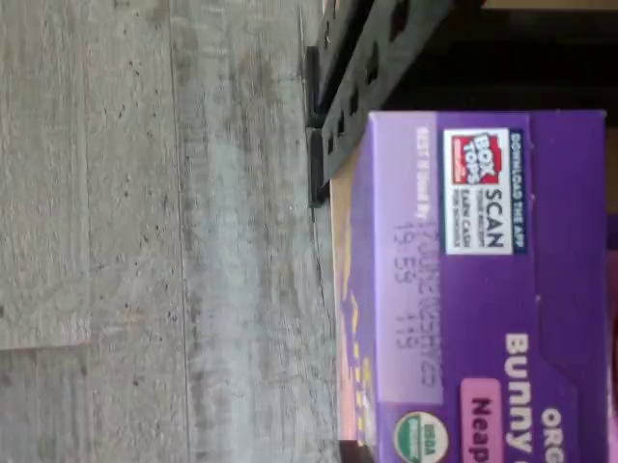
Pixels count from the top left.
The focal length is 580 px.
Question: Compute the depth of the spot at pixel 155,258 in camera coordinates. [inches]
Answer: In camera coordinates, the spot at pixel 155,258 has a depth of 14.7 in.

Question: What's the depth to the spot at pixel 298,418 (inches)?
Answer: The spot at pixel 298,418 lies at roughly 14.9 in from the camera.

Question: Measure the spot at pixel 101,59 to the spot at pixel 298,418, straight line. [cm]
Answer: The estimated distance from the spot at pixel 298,418 to the spot at pixel 101,59 is 26.5 cm.

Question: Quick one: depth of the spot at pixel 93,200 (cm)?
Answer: The distance between the lens and the spot at pixel 93,200 is 37.2 cm.

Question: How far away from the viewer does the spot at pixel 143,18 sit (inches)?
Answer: The estimated depth of the spot at pixel 143,18 from the camera is 15.1 in.

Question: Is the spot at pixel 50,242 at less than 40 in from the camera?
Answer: Yes.

